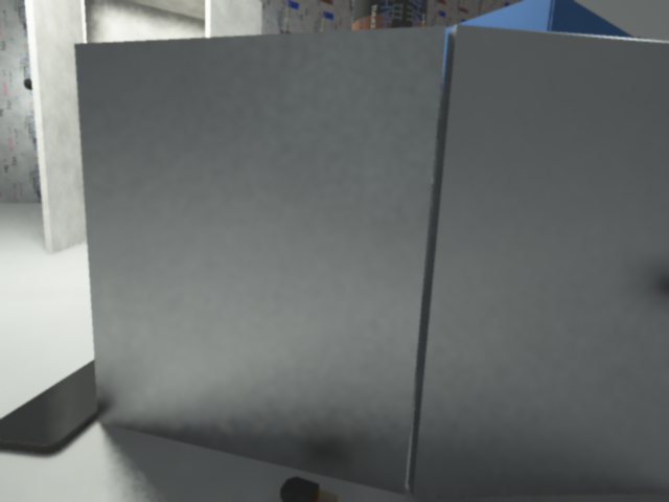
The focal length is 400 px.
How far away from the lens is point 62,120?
1081mm

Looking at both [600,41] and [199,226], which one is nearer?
[600,41]

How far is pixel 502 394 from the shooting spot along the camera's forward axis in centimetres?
27.7

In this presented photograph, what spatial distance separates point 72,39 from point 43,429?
120.8 cm

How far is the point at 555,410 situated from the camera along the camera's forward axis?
0.927 ft

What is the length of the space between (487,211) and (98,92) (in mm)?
300

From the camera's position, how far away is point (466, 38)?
0.763 ft

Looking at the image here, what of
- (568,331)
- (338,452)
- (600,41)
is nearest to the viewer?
(600,41)

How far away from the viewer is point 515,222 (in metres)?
0.255

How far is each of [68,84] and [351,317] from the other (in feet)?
4.060

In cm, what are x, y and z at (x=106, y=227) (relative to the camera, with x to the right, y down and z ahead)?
(-18.6, -1.9, 32.3)

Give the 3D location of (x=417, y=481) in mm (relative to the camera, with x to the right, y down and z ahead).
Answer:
(60, 165, 284)

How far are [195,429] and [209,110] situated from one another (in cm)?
25.6

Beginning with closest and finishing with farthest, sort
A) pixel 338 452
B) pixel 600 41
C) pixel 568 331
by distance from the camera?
pixel 600 41 < pixel 568 331 < pixel 338 452

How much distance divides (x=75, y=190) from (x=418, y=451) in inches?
49.12

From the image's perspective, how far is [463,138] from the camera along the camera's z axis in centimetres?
24.3

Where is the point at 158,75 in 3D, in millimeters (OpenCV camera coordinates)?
(-129, -128, 290)

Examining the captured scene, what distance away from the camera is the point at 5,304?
65.0cm

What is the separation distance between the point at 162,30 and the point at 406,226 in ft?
5.522

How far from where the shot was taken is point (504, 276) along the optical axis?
0.857 ft

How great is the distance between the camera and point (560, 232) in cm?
25.9

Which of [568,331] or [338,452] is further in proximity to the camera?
[338,452]
